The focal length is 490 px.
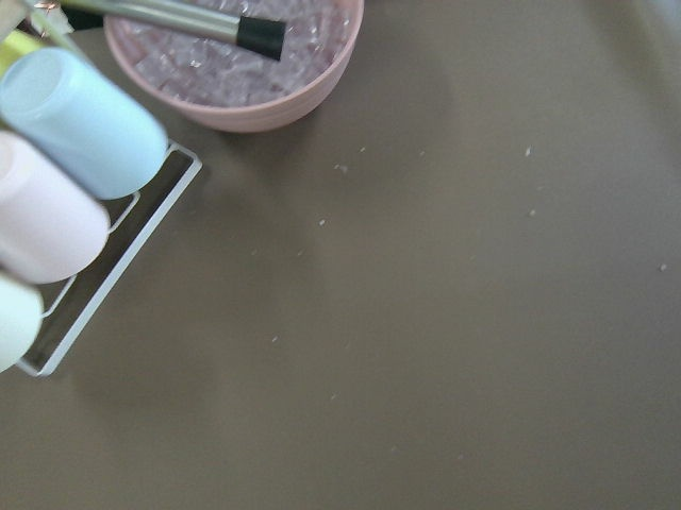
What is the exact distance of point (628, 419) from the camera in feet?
1.255

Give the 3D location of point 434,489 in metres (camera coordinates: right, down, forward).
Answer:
(0.071, 0.175, 0.375)

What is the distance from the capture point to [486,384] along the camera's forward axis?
39.2 cm

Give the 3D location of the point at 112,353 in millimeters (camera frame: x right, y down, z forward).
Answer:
(-188, 79, 407)

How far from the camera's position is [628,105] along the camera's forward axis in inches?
17.71

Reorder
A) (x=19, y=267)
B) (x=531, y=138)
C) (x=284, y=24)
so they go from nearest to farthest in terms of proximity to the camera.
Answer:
(x=19, y=267), (x=284, y=24), (x=531, y=138)

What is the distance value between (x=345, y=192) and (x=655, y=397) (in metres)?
0.299

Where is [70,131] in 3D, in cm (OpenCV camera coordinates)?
(-16.2, -7.6, 29.7)

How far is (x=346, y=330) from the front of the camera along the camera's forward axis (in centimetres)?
40.6

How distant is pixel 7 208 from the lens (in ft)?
0.923

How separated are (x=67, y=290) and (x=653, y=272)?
492 millimetres

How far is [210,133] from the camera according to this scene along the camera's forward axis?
0.455 m

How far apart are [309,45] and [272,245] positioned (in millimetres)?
174

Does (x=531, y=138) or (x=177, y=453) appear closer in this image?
(x=177, y=453)

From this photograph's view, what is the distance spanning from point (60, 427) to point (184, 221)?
0.193 m

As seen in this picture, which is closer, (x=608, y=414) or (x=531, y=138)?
(x=608, y=414)

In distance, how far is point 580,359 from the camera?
1.295ft

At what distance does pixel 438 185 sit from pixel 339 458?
24.2 centimetres

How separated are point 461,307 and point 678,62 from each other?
1.038ft

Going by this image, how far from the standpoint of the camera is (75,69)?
290mm

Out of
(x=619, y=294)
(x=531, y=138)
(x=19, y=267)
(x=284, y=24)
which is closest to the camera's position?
(x=19, y=267)

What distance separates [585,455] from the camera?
37.7cm

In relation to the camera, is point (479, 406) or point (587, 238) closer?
point (479, 406)
